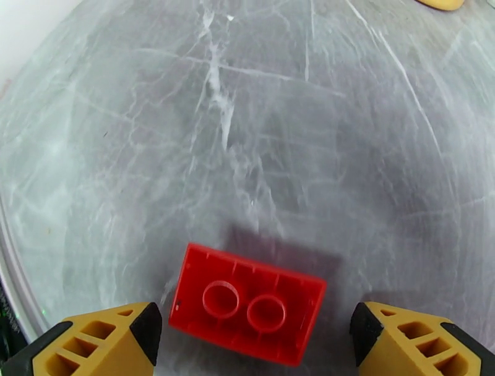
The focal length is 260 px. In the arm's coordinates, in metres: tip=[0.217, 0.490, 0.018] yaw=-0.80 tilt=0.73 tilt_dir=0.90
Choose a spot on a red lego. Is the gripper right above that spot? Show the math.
Red lego: at (253, 308)
Going straight down, the gripper lands at: (259, 319)
Gap right in the image ~ -0.002 m
Gap up in the image ~ 0.007 m
Image right, in the arm's axes = (cos(yaw), sin(yaw)) = (cos(-0.80), sin(-0.80)) = (0.697, -0.717)
Image up, in the arm's axes = (-sin(yaw), cos(yaw)) = (0.717, 0.697)
Move = gap right * image right + gap up * image up = -0.002 * (0.697, -0.717) + 0.007 * (0.717, 0.697) = (0.004, 0.006) m
Goal = tip + move = (0.217, 0.490) + (0.004, 0.006) = (0.221, 0.496) m
Length of the move = sqrt(0.004**2 + 0.006**2) = 0.007 m
Lined up (within 0.02 m)? 0.007 < 0.02, so yes
